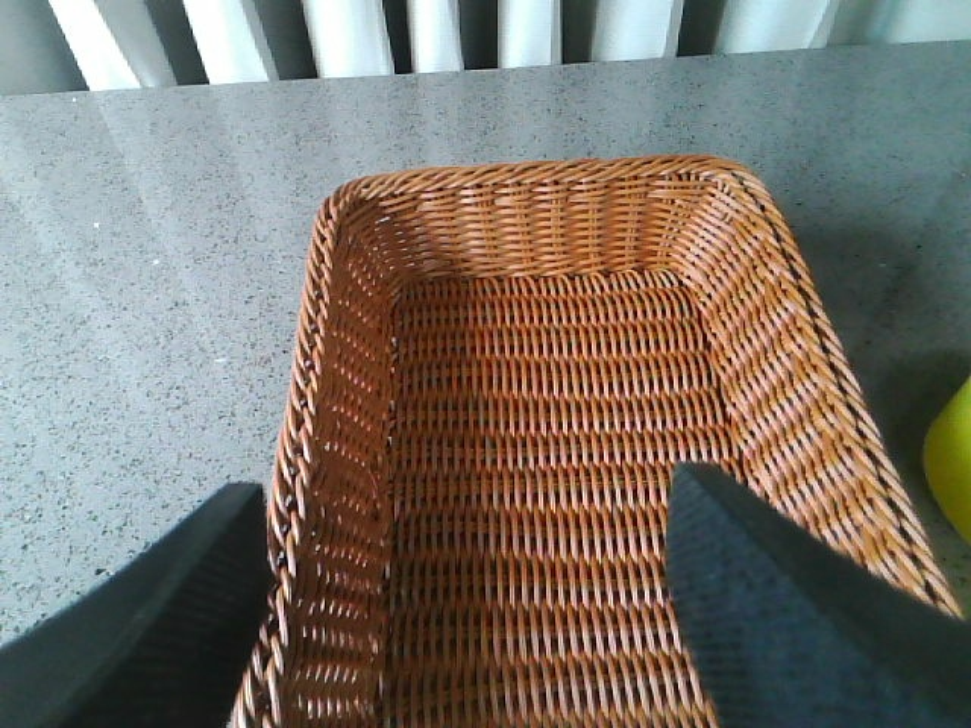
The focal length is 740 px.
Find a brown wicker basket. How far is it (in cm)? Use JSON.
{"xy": [342, 244], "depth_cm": 40.1}
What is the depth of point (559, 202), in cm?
42.2
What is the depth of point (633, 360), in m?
0.399
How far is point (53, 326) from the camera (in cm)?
44.5
